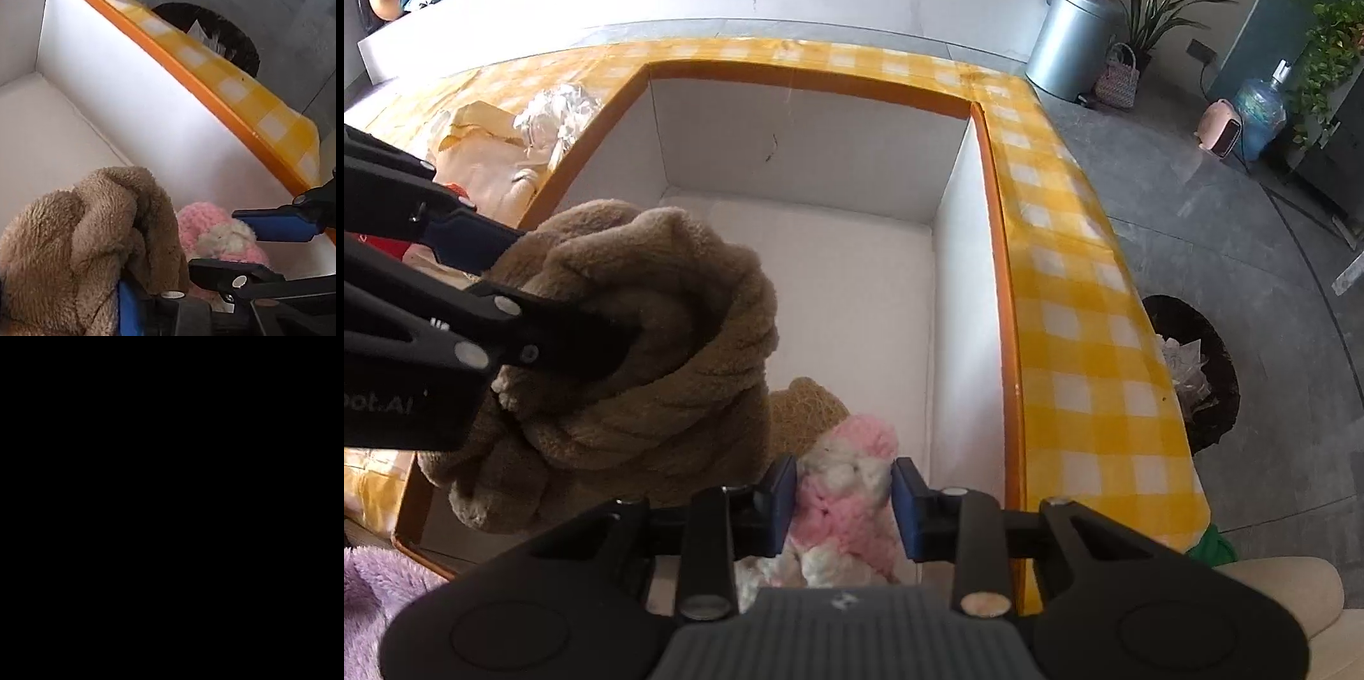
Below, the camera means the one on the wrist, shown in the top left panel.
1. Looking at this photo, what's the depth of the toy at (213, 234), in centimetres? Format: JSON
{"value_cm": 22.2}
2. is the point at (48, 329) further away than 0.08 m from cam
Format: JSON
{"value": true}
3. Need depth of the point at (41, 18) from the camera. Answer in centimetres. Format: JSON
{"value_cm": 31.4}
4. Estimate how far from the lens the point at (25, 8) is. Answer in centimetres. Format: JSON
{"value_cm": 29.3}
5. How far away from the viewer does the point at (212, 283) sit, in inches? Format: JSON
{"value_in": 7.9}
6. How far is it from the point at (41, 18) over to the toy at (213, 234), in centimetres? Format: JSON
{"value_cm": 21.4}
